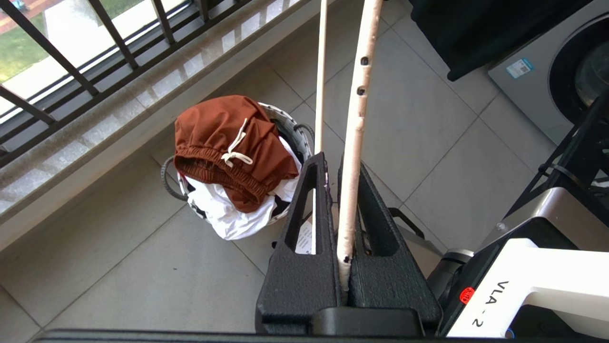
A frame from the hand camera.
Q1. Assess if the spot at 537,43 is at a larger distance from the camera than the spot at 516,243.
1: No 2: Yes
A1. 2

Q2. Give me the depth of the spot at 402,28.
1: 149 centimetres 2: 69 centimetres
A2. 1

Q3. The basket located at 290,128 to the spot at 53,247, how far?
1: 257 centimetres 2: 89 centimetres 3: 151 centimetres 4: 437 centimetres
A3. 2

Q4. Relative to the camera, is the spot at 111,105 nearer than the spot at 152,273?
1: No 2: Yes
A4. 2

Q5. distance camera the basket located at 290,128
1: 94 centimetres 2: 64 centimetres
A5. 1

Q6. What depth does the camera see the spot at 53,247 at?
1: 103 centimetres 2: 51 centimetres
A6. 1

